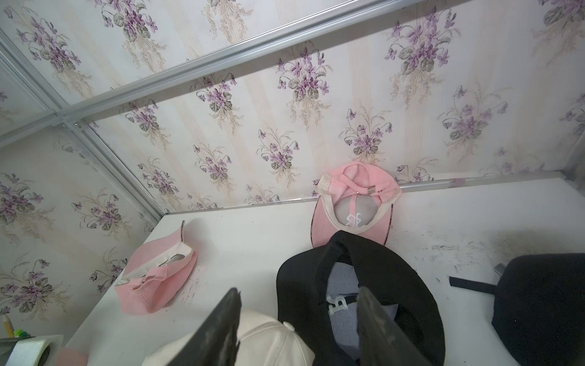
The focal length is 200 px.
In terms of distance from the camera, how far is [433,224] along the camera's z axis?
442 millimetres

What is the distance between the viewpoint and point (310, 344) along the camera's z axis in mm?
326

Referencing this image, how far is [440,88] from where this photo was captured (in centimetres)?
42.7

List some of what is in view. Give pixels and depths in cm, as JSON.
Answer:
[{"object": "upturned black cap", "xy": [303, 279], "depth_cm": 37.2}]

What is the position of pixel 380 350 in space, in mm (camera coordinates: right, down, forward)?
(29, 53, 69)

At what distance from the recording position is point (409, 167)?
1.798 ft

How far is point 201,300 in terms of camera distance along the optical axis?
465mm

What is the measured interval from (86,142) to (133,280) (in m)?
0.413

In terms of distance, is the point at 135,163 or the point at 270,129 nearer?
the point at 270,129

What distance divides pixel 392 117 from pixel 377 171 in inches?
4.99

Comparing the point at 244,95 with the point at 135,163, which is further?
the point at 135,163

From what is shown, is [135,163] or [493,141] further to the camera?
[135,163]

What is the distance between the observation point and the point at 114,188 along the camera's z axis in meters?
0.676

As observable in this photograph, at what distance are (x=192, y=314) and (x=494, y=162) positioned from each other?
77.8 centimetres

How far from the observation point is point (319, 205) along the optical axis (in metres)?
0.498

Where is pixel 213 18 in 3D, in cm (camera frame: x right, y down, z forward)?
(-16.3, -30.6, 41.1)

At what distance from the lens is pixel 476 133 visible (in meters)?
0.468

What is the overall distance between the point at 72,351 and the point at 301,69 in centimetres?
73.1
